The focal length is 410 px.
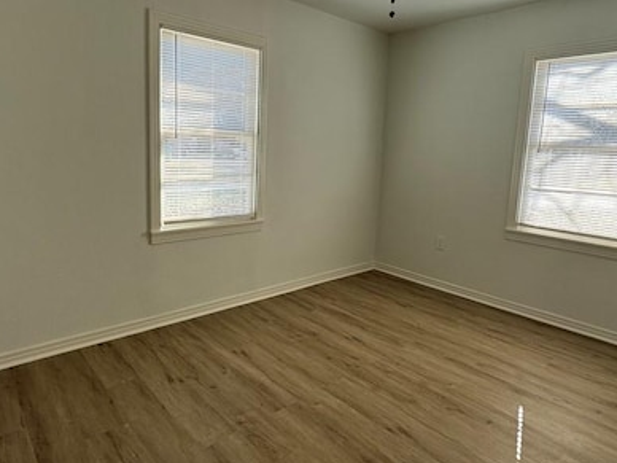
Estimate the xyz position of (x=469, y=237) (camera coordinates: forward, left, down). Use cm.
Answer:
(383, -146, 4)

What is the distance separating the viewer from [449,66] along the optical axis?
378cm

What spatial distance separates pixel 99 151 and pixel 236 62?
125cm

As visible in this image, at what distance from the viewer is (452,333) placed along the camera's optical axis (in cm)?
315

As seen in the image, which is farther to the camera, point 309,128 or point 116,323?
point 309,128

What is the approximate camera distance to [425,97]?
13.1ft

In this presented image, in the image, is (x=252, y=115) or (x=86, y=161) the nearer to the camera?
(x=86, y=161)

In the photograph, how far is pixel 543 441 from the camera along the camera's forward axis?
2063 mm

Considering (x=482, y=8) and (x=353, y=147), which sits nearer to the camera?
(x=482, y=8)

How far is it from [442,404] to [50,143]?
2636 mm

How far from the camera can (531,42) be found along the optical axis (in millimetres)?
3274

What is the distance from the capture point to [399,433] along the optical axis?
2.04 m

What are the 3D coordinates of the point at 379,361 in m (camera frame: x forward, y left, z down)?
(2.68, -0.44, 0.81)

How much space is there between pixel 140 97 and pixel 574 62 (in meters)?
3.20

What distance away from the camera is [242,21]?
9.75ft

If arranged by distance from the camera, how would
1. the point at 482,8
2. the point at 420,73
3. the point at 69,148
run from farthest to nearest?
the point at 420,73
the point at 482,8
the point at 69,148

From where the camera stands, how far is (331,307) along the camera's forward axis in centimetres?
351

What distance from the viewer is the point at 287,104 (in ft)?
11.3

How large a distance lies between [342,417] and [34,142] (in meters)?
2.25

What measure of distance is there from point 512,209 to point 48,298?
11.6ft

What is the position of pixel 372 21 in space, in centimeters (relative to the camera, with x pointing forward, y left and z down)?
(380, -60, -202)

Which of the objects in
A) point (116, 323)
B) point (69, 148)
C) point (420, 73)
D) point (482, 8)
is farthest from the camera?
point (420, 73)

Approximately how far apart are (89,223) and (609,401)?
321cm
